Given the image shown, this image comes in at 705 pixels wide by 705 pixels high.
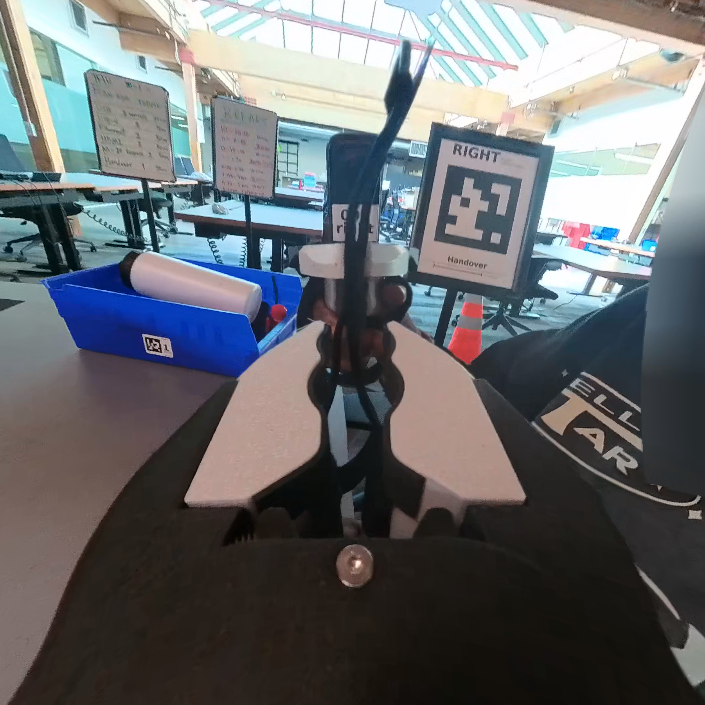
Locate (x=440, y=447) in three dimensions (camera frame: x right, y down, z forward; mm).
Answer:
(21, 22, 73)

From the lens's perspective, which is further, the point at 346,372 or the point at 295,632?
the point at 346,372

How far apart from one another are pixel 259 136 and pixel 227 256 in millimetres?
2875

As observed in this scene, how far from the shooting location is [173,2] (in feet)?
15.031

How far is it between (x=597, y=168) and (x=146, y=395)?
263.97 inches

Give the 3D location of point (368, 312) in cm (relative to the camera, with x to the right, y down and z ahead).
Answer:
(1.0, -2.4, 18.4)

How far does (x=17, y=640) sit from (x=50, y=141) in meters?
5.059

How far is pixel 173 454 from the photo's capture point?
0.239 feet

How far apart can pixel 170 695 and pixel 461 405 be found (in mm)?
74

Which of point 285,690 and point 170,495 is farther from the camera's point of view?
point 170,495

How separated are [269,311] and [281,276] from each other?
0.218 ft

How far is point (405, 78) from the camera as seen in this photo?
0.095 metres

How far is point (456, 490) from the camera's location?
0.210 feet

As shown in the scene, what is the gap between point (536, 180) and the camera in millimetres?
612

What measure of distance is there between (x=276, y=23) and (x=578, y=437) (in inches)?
282.91

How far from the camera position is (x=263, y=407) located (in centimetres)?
8.5

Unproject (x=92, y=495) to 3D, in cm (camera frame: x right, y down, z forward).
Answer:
(-21.9, 12.0, 27.2)

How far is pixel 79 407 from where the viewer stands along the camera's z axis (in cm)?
36.3

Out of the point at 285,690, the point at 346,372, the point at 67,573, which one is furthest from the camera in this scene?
the point at 67,573

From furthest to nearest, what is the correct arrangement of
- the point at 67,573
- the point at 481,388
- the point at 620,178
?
the point at 620,178 > the point at 67,573 > the point at 481,388

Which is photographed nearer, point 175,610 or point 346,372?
point 175,610

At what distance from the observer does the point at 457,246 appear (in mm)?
623

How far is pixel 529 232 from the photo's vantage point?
62.2cm
